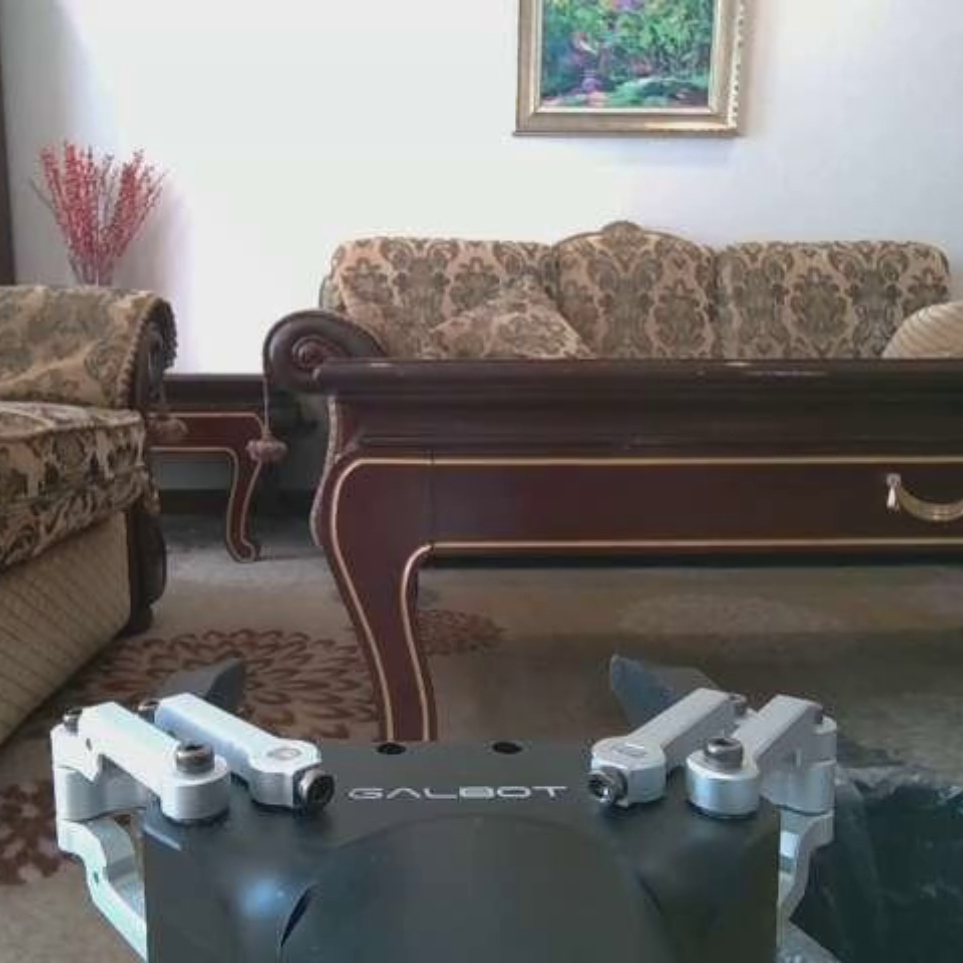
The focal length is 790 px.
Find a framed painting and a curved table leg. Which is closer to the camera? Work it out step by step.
Framed painting: pixel (608, 65), depth ≈ 274.2 cm
Curved table leg: pixel (372, 520), depth ≈ 85.3 cm
Comparison: 85.3 < 274.2
Closer to the camera: curved table leg
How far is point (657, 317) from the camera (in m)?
2.552
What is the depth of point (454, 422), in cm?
83.3
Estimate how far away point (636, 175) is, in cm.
280.3
